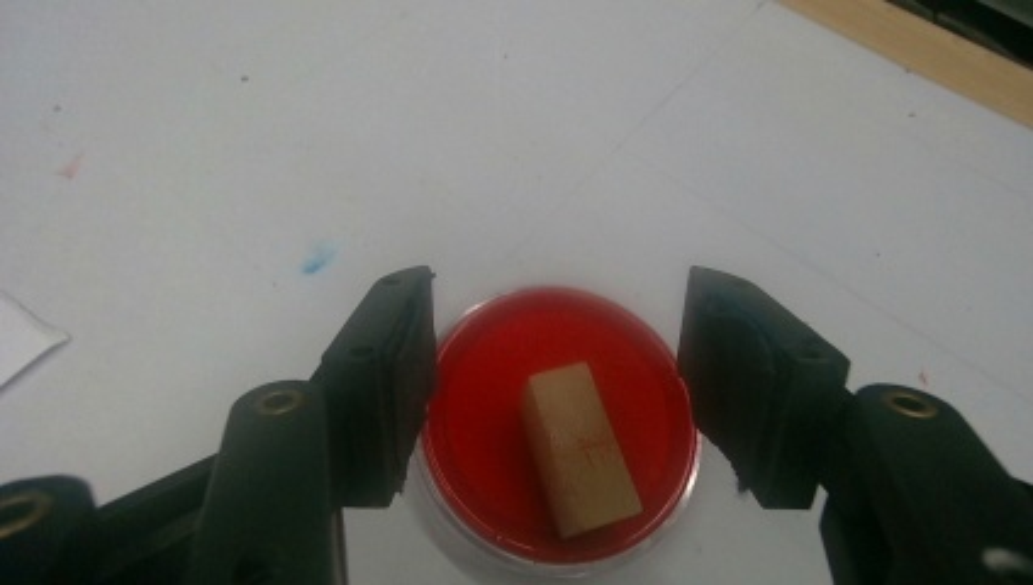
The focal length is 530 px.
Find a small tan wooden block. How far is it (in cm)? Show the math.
Location: (578, 459)
Endpoints: (550, 372), (601, 524)
Span in pixels = √((601 − 550)² + (524 − 372)²) = 160 px
Actual span ≈ 3.4 cm
Distance from the camera = focal length × actual span ÷ span in pixels = 530 × 3.4 ÷ 160 = 11.3 cm
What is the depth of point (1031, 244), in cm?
21.5
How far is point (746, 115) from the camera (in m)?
0.234
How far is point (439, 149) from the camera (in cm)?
20.5
